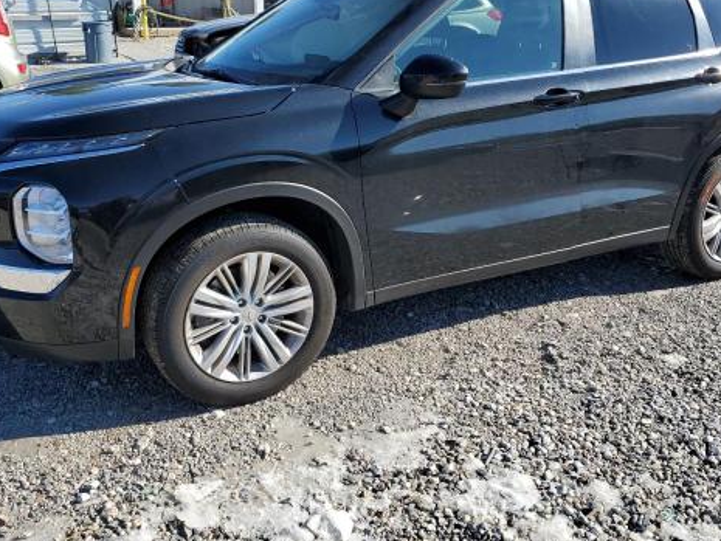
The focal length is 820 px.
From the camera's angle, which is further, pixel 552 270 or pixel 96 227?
pixel 552 270

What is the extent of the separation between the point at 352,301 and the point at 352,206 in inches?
17.5

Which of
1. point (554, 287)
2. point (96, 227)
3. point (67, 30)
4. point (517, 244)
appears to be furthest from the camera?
point (67, 30)

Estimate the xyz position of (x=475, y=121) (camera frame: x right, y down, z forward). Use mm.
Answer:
(517, -670, 3666)

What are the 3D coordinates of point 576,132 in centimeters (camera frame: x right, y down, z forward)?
(105, -67, 396)

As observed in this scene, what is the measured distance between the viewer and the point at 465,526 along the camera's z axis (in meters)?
2.72

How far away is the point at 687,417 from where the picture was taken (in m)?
3.37

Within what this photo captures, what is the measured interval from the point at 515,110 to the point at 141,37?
19225 mm

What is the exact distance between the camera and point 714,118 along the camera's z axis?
4.42 m

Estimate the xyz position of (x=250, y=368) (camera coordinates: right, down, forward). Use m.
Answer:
(-0.46, 0.40, 3.44)

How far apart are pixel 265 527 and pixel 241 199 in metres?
1.23

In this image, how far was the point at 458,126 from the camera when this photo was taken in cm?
362

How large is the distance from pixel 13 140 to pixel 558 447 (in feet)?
7.85

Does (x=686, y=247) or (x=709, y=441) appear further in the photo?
(x=686, y=247)

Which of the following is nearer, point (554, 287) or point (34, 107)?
point (34, 107)

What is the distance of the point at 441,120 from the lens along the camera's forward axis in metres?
3.58

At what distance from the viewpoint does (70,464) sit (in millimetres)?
3068

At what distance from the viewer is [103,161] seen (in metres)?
3.02

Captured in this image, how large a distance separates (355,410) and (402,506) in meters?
0.68

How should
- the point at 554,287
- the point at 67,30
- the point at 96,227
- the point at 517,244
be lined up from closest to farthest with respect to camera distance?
1. the point at 96,227
2. the point at 517,244
3. the point at 554,287
4. the point at 67,30

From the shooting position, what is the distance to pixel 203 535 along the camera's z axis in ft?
8.80

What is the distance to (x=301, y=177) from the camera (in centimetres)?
330

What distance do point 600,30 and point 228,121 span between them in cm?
208
